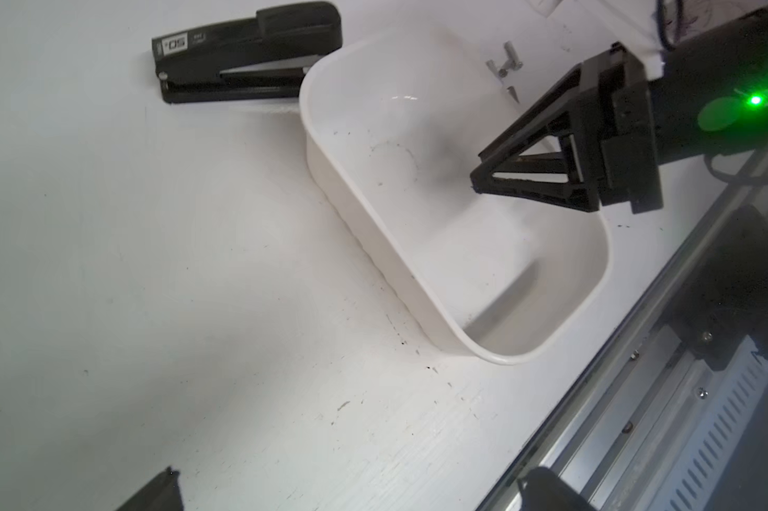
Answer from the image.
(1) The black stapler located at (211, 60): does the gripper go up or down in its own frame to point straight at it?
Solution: up
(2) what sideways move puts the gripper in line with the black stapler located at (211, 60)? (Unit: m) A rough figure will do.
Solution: left 0.11 m
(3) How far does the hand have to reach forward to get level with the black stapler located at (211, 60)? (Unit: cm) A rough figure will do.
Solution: roughly 25 cm
